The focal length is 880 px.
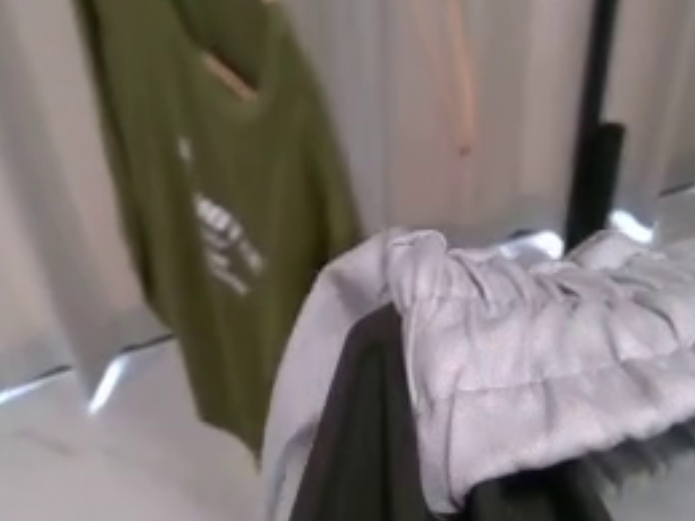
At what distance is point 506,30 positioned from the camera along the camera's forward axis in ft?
5.082

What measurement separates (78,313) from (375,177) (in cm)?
57.6

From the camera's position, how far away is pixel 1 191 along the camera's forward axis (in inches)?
54.11

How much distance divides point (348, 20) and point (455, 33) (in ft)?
0.706

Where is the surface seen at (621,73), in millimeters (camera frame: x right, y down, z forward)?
(508, -342, 1651)

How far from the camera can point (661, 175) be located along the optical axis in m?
1.827

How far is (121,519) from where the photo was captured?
135.9 cm

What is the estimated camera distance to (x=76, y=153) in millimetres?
1388

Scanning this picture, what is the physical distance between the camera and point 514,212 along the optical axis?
1.821 m

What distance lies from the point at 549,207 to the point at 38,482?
3.712 feet

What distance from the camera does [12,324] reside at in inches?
59.93

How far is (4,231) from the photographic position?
1416mm

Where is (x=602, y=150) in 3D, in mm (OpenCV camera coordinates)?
(225, -95, 780)

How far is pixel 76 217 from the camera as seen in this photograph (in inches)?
57.18

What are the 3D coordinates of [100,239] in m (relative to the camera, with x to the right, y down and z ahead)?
(-0.422, -0.033, 1.495)
